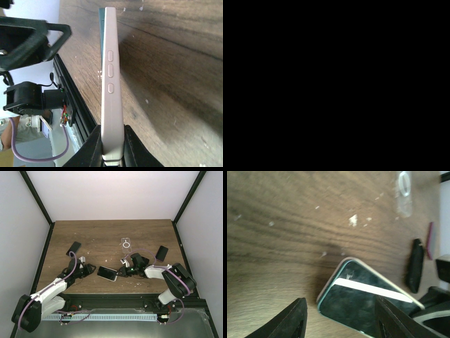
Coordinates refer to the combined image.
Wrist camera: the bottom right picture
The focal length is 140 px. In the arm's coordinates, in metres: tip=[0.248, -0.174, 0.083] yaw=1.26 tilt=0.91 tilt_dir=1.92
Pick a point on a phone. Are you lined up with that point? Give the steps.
Phone: at (362, 298)
Going straight down, the gripper lands at: (294, 292)
Offset right in the image ≈ 0.063 m
Offset up in the image ≈ -0.009 m
Image right, in the arm's axes = (cos(yaw), sin(yaw)) = (cos(1.26), sin(1.26)) = (0.306, 0.952)
Image up, in the arm's axes = (-sin(yaw), cos(yaw)) = (-0.952, 0.306)
Move = offset right × image right + offset up × image up = 0.063 × (0.306, 0.952) + (-0.009) × (-0.952, 0.306) = (0.028, 0.057) m
Target = tip + move = (0.248, -0.174) + (0.028, 0.057) = (0.276, -0.117) m
Distance to move = √(0.028² + 0.057²) = 0.064 m
Lined up (within 0.02 m)? 0.064 ≥ 0.02, so no
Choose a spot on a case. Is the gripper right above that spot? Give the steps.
Case: at (403, 191)
Going straight down, the gripper lands at: (294, 292)
Offset right in the image ≈ 0.264 m
Offset up in the image ≈ 0.204 m
Image right, in the arm's axes = (cos(yaw), sin(yaw)) = (cos(1.26), sin(1.26)) = (0.306, 0.952)
Image up, in the arm's axes = (-sin(yaw), cos(yaw)) = (-0.952, 0.306)
Move = offset right × image right + offset up × image up = 0.264 × (0.306, 0.952) + 0.204 × (-0.952, 0.306) = (-0.113, 0.314) m
Target = tip + move = (0.248, -0.174) + (-0.113, 0.314) = (0.135, 0.140) m
Distance to move = √((-0.113)² + 0.314²) = 0.334 m
Lined up (within 0.02 m)? 0.334 ≥ 0.02, so no
